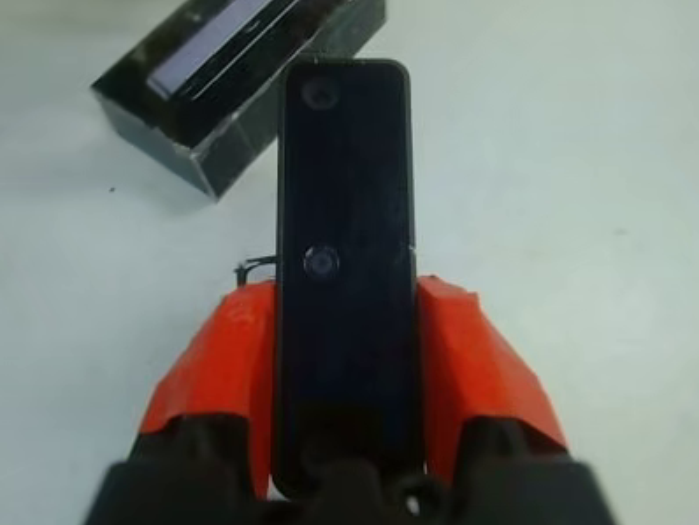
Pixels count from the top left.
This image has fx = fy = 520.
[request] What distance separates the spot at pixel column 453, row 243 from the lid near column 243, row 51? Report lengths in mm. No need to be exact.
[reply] 99mm
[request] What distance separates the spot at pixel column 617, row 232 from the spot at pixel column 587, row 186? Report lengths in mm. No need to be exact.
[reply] 20mm
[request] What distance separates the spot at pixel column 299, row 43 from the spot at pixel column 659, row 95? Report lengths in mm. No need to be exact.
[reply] 137mm
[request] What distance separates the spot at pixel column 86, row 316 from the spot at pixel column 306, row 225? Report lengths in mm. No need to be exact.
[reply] 107mm
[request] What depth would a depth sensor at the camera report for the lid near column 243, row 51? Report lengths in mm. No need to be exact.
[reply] About 194mm.
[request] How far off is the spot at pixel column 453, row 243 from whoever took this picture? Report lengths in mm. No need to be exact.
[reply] I'd estimate 185mm.
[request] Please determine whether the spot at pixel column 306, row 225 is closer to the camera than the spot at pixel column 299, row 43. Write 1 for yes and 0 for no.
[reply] 1
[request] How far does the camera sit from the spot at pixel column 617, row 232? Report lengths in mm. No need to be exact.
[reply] 185mm.
